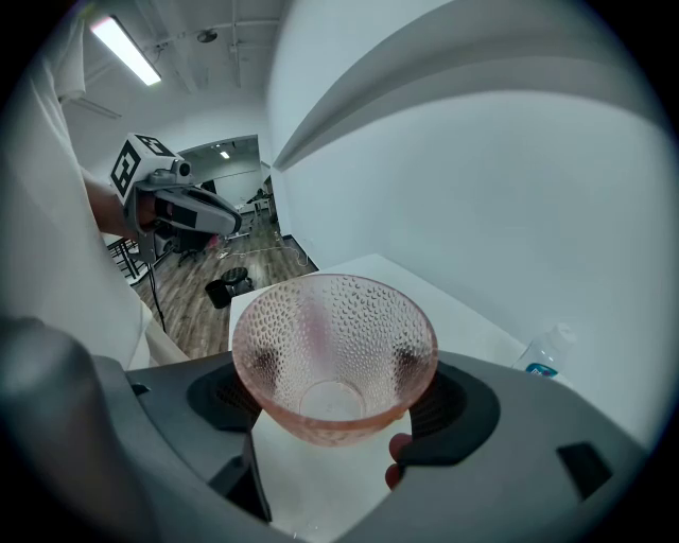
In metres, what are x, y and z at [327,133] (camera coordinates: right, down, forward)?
(-0.076, -0.931, 0.900)

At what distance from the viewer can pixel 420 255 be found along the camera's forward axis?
550mm

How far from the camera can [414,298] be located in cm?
45.0

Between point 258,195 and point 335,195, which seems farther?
point 258,195

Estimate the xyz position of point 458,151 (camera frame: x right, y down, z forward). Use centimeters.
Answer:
(32.2, -31.9, 31.4)

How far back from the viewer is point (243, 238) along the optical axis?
12.140 feet

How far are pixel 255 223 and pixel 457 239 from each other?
5322mm

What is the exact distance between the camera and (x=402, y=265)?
2.132 ft

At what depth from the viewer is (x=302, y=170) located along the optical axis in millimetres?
1553

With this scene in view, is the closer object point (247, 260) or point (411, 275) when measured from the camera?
point (411, 275)

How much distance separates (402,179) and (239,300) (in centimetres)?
71.6

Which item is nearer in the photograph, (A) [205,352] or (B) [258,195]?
(A) [205,352]

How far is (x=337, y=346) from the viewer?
4.79 inches

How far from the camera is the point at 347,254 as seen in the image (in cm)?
111.8

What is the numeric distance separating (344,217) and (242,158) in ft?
17.177

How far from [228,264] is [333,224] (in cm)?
230.9

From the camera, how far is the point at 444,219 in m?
0.428
